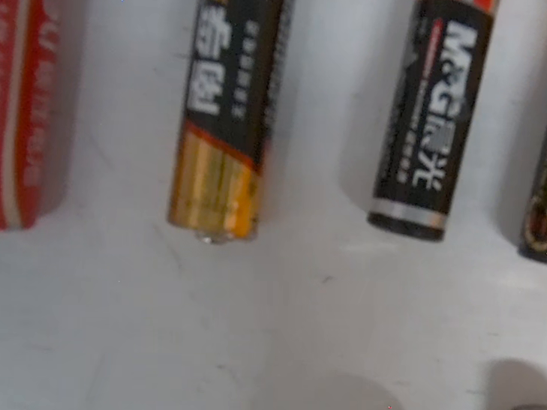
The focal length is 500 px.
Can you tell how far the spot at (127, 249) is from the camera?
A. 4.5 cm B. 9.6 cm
B.

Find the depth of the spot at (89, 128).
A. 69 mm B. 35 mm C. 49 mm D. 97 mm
D.

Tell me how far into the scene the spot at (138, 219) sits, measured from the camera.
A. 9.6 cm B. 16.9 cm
A.

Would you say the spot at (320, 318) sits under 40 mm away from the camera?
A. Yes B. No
B.

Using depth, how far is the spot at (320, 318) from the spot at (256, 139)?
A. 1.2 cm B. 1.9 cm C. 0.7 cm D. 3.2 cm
D.

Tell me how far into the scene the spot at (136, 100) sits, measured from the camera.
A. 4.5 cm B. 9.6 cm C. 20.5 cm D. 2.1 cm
B.

